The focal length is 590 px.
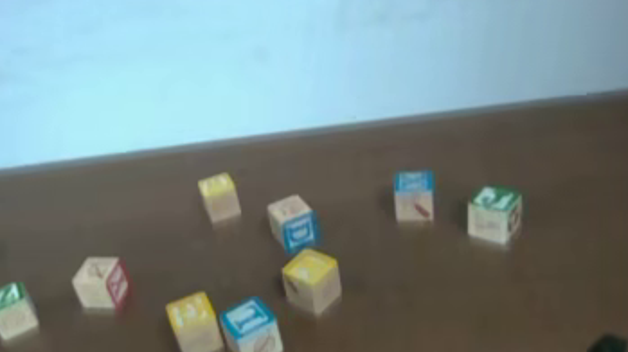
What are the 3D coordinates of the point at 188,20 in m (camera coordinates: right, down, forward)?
(-0.134, -0.165, 0.608)

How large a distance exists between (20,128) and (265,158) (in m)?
0.31

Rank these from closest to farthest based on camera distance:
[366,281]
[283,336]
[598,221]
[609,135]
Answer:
[283,336] < [366,281] < [598,221] < [609,135]

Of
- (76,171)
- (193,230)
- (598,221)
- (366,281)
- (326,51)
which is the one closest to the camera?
(366,281)

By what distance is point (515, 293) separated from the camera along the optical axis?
423 mm

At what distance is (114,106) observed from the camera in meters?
0.66

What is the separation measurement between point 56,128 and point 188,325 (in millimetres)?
398

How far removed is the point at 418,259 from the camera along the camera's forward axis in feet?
1.53

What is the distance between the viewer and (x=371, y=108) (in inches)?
26.21

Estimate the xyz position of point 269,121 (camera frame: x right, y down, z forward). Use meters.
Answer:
(-0.054, -0.063, 0.673)

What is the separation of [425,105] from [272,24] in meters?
0.19

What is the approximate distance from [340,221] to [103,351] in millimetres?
226

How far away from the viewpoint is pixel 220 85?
64.8 cm

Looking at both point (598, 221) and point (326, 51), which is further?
point (326, 51)

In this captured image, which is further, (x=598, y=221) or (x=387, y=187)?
(x=387, y=187)

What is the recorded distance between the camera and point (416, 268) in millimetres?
456

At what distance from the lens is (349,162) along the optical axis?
1.976ft

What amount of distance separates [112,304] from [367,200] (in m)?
0.24

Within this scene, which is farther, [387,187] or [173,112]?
[173,112]

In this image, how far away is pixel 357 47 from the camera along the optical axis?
2.058 feet

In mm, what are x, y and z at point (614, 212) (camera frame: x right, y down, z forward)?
(230, 29, 485)

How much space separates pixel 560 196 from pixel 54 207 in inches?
19.47

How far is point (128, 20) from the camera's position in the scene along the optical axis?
607mm
